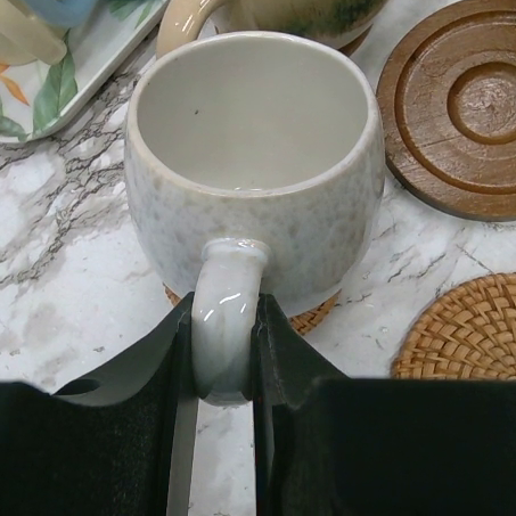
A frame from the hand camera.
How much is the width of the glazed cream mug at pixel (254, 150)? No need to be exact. 8cm
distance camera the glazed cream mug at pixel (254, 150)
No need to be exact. 19cm
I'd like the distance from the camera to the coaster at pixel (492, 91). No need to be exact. 21cm
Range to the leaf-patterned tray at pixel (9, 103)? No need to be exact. 28cm
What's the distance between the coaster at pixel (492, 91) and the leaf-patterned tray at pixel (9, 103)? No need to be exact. 27cm
